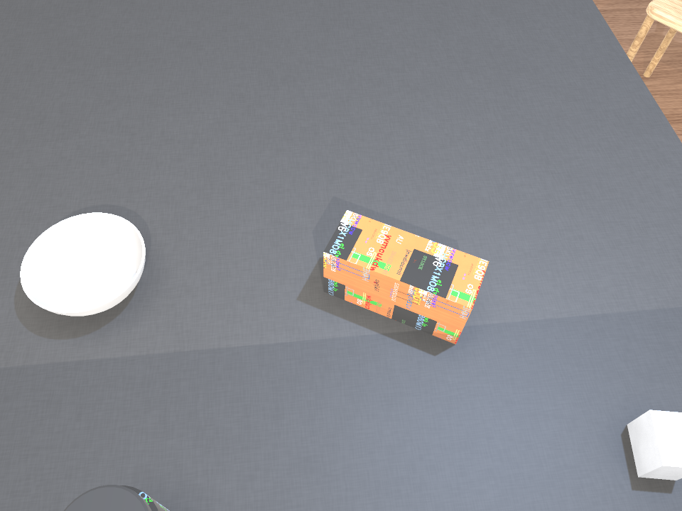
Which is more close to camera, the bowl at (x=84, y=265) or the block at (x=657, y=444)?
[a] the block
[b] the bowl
a
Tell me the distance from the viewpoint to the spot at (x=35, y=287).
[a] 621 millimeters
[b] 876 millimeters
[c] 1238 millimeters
a
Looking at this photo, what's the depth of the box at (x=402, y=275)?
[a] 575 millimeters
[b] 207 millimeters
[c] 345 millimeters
a
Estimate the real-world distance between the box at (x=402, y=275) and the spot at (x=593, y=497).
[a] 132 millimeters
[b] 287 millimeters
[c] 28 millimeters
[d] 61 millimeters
b
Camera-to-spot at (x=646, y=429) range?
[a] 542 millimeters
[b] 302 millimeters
a
